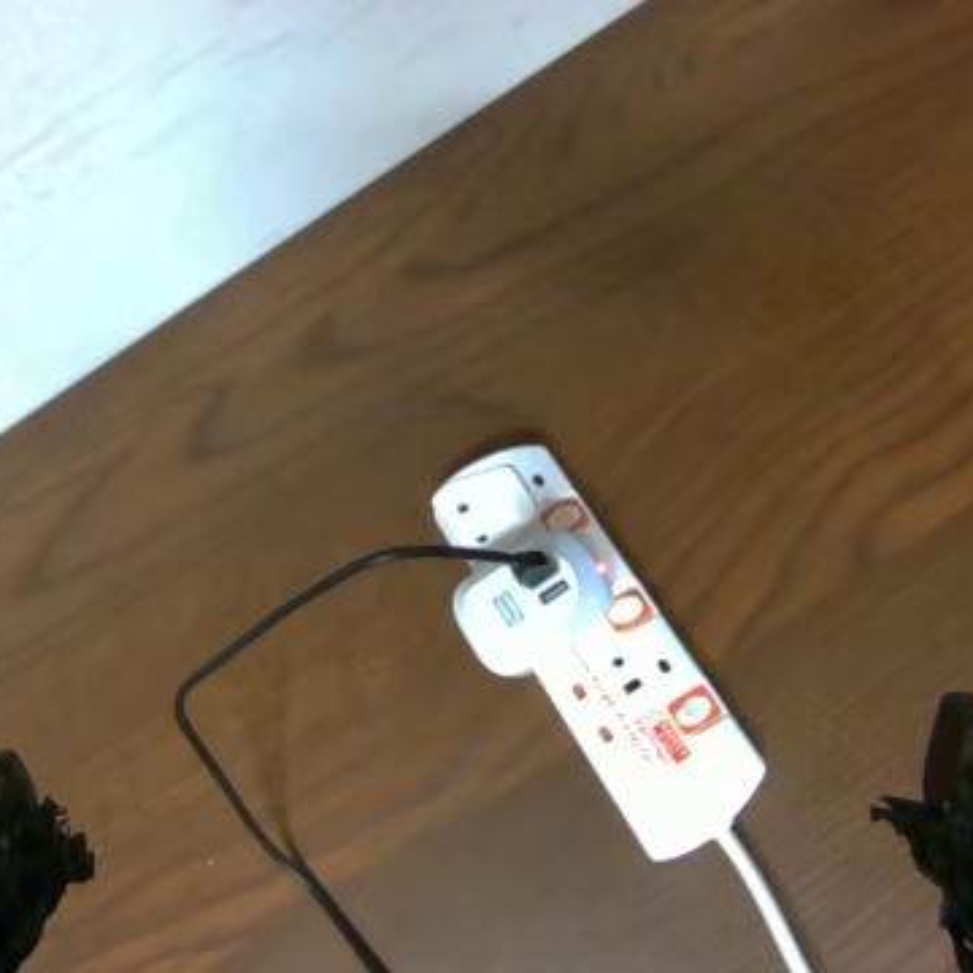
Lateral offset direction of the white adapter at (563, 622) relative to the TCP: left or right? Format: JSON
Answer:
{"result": "right"}
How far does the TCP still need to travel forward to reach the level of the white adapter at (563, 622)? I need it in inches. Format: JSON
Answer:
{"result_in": 10.4}
